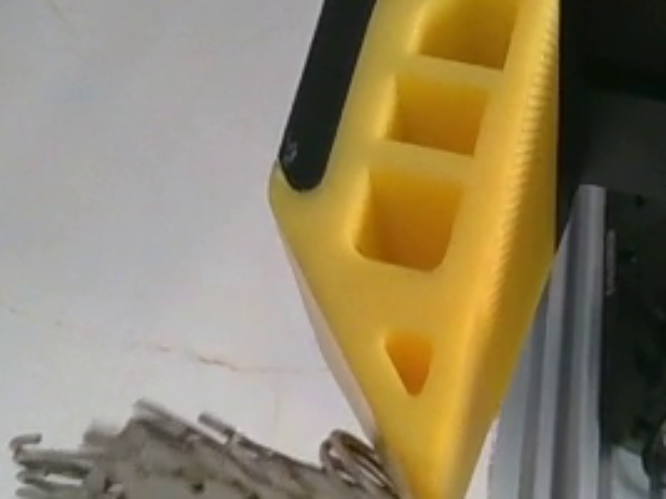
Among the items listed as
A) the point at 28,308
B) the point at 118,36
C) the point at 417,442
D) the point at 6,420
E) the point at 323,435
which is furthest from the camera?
the point at 118,36

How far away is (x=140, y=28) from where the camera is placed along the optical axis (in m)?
0.418

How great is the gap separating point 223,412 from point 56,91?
0.444ft

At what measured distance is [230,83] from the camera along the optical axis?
1.400 feet

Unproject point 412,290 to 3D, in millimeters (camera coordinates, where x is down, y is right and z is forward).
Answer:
(4, 9, 104)

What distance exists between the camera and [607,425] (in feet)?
1.420

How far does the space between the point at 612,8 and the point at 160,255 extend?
25.1cm

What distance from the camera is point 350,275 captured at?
10.6cm

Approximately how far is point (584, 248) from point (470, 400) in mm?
405

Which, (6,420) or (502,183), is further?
(6,420)

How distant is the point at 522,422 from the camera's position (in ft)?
1.349

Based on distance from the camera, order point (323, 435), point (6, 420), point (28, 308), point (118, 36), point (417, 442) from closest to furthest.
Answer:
point (417, 442), point (6, 420), point (28, 308), point (323, 435), point (118, 36)

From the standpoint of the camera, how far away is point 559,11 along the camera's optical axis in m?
0.120

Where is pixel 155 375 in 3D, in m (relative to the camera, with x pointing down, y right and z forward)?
(0.041, -0.057, 0.339)

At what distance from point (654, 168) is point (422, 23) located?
58 millimetres

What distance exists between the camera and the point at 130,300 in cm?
35.0

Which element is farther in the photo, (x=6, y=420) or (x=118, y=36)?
(x=118, y=36)

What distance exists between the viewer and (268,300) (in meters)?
0.377

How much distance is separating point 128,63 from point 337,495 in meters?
0.321

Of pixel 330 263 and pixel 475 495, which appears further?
pixel 475 495

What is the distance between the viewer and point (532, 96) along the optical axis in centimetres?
11.1

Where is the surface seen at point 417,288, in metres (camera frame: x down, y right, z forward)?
(0.004, 0.009, 0.104)
